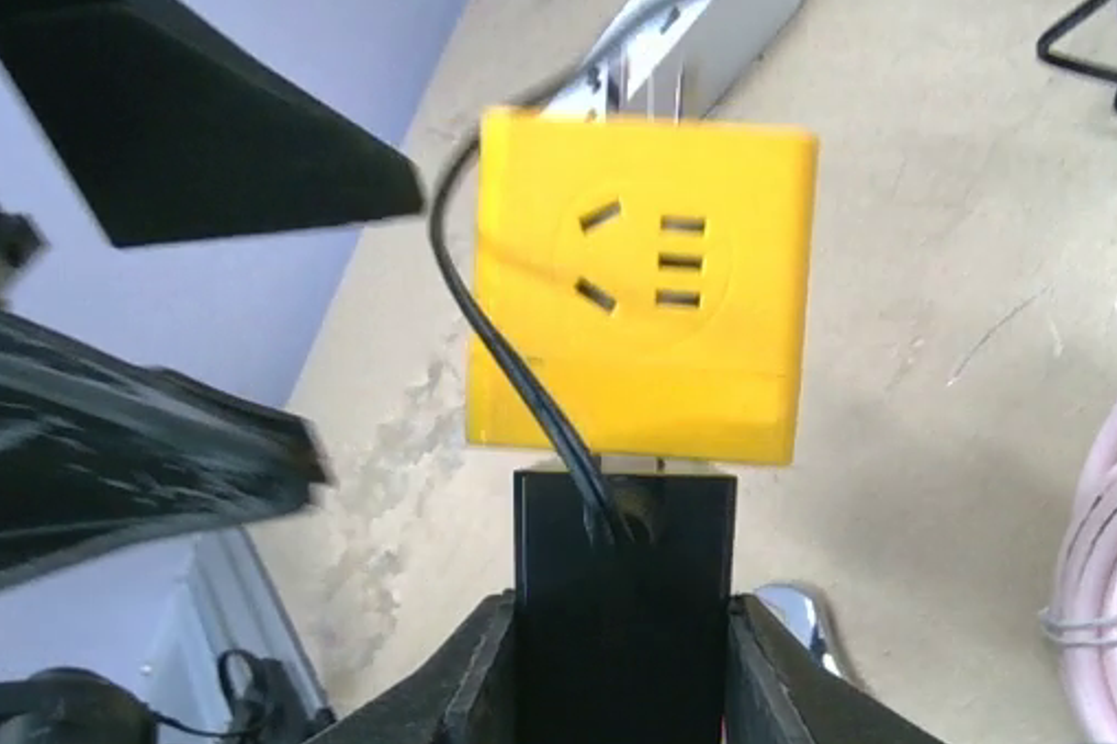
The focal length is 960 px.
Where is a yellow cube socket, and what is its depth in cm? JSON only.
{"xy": [641, 213], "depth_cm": 15.8}
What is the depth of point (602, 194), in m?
0.158
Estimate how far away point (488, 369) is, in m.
0.158
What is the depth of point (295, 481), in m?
0.137
